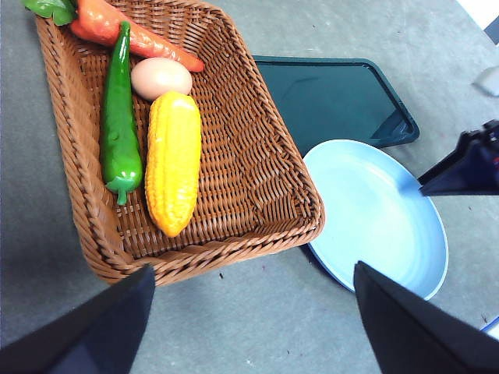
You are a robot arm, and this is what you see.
Input: How far ahead of the fingertips, along the gripper's axis, is the basket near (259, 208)?
A) 11.2 cm
B) 21.8 cm
Output: B
Input: How far ahead of the fingertips, along the gripper's axis, is the plate near (382, 224)?
A) 41.7 cm
B) 28.0 cm
Output: B
Input: How far ahead of the fingertips, along the gripper's axis, is the green pepper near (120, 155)?
A) 34.3 cm
B) 17.5 cm
C) 131.3 cm
D) 67.1 cm
Output: B
Input: How far ahead of the fingertips, along the gripper's axis, is the yellow corn?
A) 19.1 cm
B) 10.0 cm
Output: A
Input: Relative to the hand, does the yellow corn fall on the left or right?
A) right
B) left
Output: B
